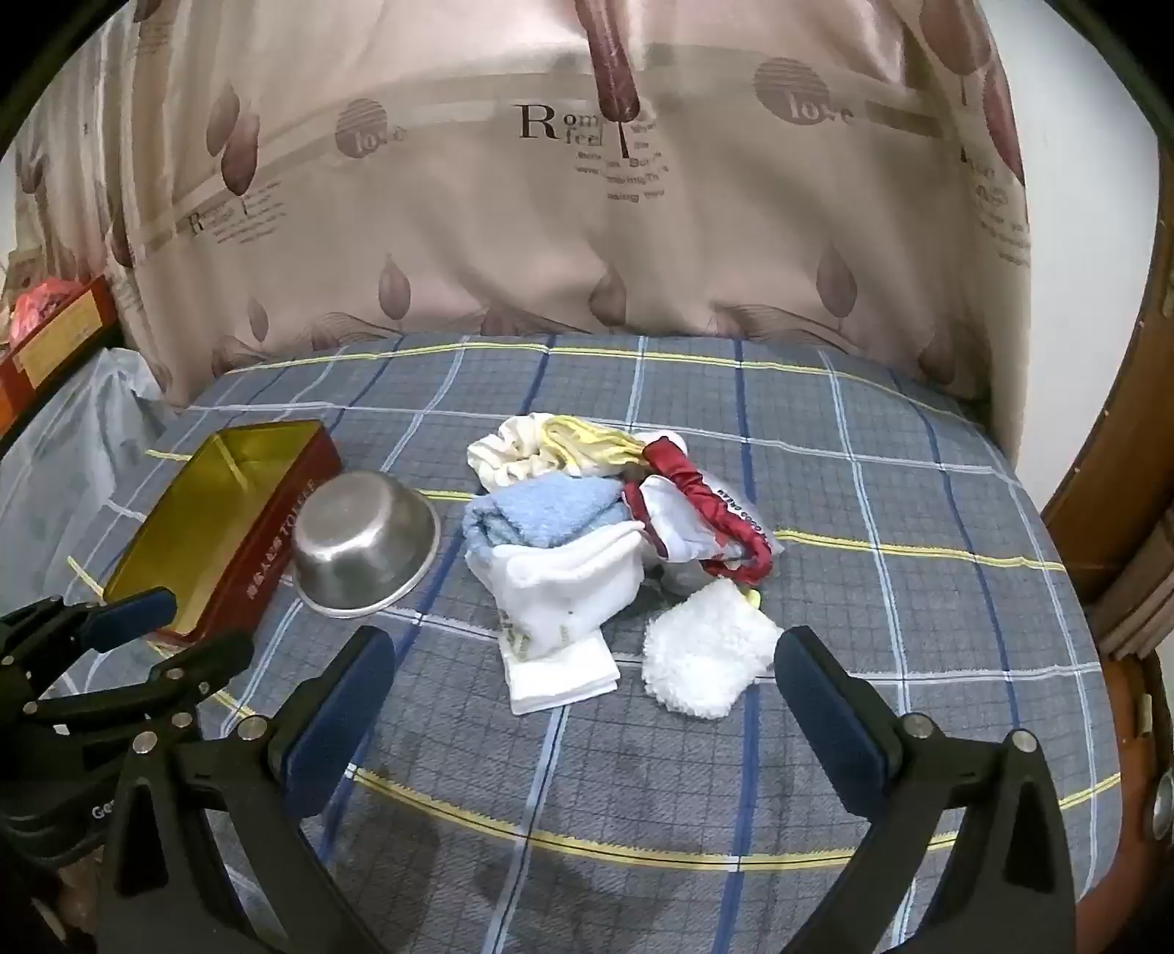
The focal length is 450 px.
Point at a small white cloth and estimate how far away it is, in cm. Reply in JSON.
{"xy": [711, 643], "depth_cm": 20.8}
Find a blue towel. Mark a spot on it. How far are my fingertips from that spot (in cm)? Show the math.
Where the fingertips would meet: at (589, 622), depth ≈ 12.9 cm
Blue towel: at (544, 511), depth ≈ 24.8 cm
Ahead = object depth − fingertip depth = 24.8 − 12.9 = 11.9 cm
Right of the fingertips ≈ -2.4 cm
Down from the fingertips ≈ -2.9 cm
Distance = √(ahead² + right² + down²) = √(11.9² + (-2.4)² + (-2.9)²) = 12.5 cm
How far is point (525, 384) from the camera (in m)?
0.453
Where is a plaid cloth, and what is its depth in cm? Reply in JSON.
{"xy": [609, 823], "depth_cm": 17.7}
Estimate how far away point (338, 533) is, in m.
0.270
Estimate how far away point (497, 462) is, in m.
0.340
